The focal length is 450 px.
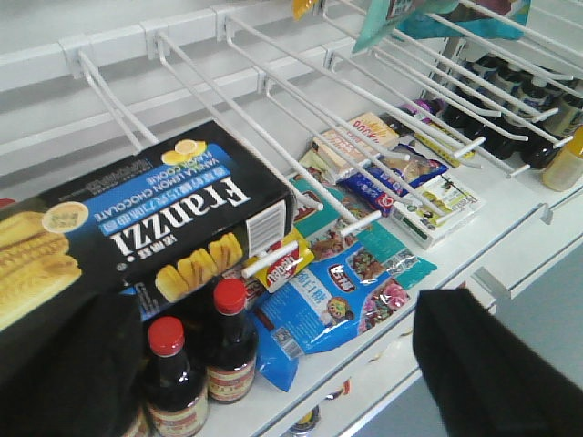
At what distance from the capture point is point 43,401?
0.08 metres

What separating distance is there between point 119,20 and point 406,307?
20.97 inches

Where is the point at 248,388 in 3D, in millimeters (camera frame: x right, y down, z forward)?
(-37, 233, 571)

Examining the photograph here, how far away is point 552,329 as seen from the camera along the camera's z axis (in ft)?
4.16

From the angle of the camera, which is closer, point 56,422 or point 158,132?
point 56,422

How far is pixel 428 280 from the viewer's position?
2.424 feet

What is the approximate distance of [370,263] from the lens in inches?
25.79

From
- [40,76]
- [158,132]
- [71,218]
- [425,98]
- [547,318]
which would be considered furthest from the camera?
[547,318]

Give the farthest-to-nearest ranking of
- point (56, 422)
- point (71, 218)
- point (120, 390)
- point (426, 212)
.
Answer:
1. point (426, 212)
2. point (71, 218)
3. point (120, 390)
4. point (56, 422)

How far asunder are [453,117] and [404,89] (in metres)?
0.18

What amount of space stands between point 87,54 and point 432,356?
450mm

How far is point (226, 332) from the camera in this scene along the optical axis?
1.540 ft

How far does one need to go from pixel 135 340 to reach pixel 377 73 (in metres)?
0.80

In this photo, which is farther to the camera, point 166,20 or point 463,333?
point 166,20

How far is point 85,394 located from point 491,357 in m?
0.07

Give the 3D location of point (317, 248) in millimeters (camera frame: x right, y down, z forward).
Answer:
(59, 68, 663)

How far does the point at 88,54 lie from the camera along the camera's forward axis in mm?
448

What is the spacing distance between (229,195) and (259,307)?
0.37 metres

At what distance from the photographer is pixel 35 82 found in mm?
436

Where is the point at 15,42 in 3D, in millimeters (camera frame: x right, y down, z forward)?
(-242, -149, 419)

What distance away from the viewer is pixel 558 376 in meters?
0.08

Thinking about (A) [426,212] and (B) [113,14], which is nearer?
(B) [113,14]

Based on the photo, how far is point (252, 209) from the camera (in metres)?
0.24
